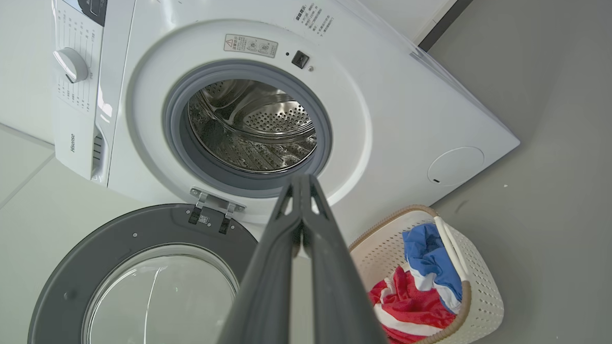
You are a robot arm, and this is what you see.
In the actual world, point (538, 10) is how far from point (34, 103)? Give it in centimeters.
The distance is about 180 cm.
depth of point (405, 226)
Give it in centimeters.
I'd estimate 58 cm.
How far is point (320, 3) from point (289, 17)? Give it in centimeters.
roughly 5 cm
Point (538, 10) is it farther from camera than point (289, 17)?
yep
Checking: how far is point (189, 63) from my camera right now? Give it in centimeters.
The depth is 41 cm.
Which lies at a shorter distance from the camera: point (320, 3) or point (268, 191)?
Point (320, 3), it seems.
